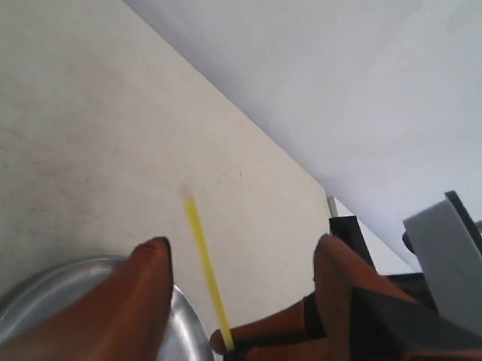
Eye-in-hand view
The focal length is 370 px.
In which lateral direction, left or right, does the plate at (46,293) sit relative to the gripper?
left
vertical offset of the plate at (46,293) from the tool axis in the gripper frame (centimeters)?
down by 12.1 cm
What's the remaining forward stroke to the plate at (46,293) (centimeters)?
13.1 cm
